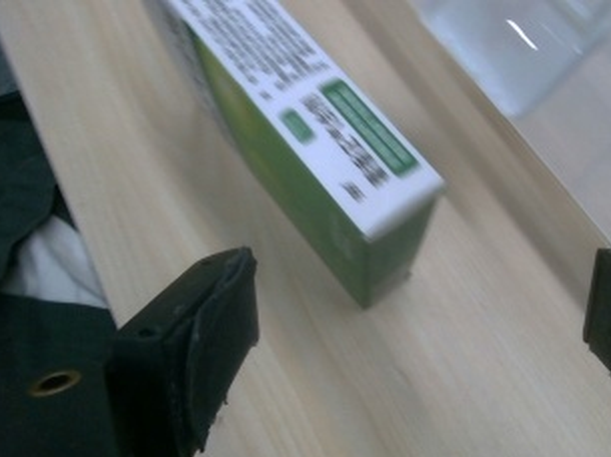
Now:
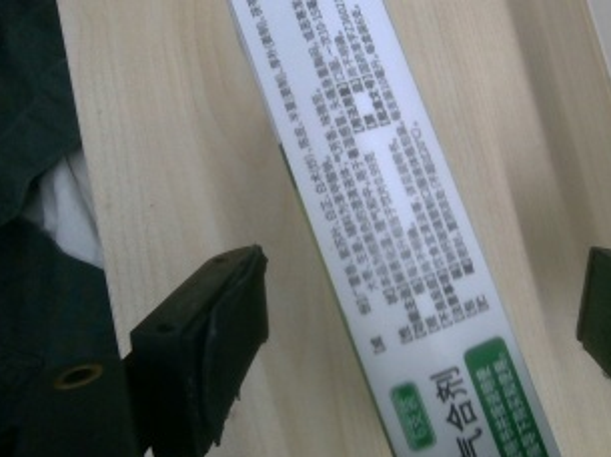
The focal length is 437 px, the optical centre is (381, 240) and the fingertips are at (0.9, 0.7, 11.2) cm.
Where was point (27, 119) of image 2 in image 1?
[0, 207]
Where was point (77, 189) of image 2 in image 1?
[52, 253]
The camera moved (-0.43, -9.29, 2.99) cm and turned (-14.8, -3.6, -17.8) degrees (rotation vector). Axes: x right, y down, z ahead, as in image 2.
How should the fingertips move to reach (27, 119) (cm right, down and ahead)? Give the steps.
Same point in image 1: (0, 207)
Lens distortion: small
Without the rotation = (0, 207) rotated by (14.8, 3.6, 17.8) degrees = (61, -23)
Parallax in y = -23 - 119 = -142 px
Pixels from centre = -23 - 240 = -263 px
Depth = (focal length * move down - pixels from centre * move ahead) / parallax = (437 * (-9.29) - (-263) * 2.99) / (-142) = (-4059.73 - (-786.37)) / (-142) = -3273.36 / (-142) = 23.1 cm
Right of the camera ~ -19.0 cm
Down from the camera ~ -6.4 cm
From the fingertips = (right, down, depth) - fingertips = (-19.0, -6.4, 23.1) - (0.9, 0.7, 11.2) = (-19.9, -7.1, 11.9) cm
Between the fingers? no
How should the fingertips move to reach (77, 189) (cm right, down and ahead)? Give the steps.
Same point in image 1: (52, 253)
Lens distortion: small
Without the rotation = (52, 253) rotated by (14.8, 3.6, 17.8) degrees = (105, 42)
Parallax in y = 42 - 189 = -147 px
Pixels from centre = 42 - 240 = -198 px
Depth = (focal length * move down - pixels from centre * move ahead) / parallax = (437 * (-9.29) - (-198) * 2.99) / (-147) = (-4059.73 - (-592.02)) / (-147) = -3467.71 / (-147) = 23.6 cm
Right of the camera ~ -16.6 cm
Down from the camera ~ -2.8 cm
From the fingertips = (right, down, depth) - fingertips = (-16.6, -2.8, 23.6) - (0.9, 0.7, 11.2) = (-17.5, -3.5, 12.4) cm
Between the fingers? no
